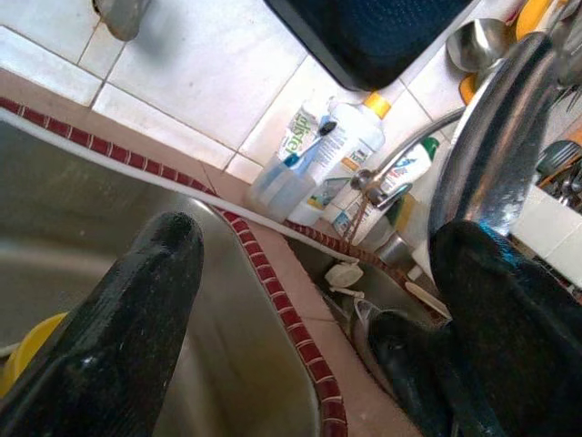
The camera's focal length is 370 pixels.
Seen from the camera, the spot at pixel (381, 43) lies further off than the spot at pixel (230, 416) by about 0.123 metres.
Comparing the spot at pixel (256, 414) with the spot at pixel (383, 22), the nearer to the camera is the spot at pixel (256, 414).
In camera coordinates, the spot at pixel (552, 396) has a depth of 0.060 metres.
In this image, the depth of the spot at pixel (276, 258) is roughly 0.427 metres.
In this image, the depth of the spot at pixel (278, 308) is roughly 0.359 metres.
